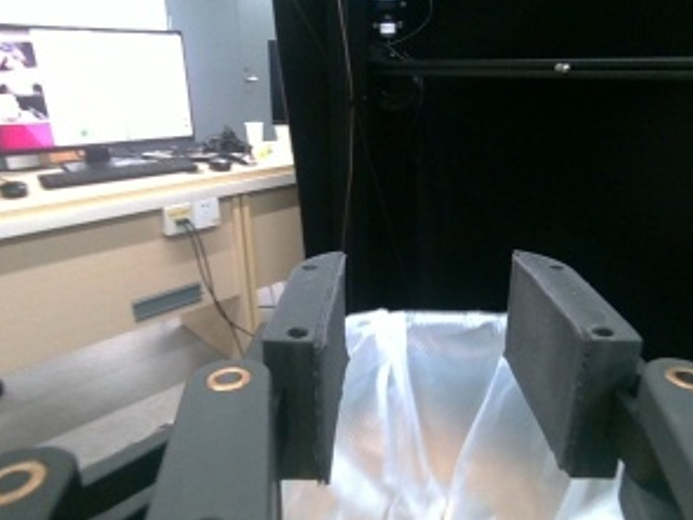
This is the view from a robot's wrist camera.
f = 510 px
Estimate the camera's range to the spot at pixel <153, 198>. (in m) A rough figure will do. 1.45 meters
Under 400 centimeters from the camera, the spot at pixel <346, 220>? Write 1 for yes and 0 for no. 1
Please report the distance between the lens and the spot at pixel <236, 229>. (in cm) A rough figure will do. 166 centimeters
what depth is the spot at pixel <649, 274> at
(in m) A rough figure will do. 1.04 meters
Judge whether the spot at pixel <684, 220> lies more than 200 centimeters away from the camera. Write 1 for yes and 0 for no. 0
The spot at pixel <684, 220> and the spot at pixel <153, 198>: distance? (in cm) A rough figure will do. 130 centimeters
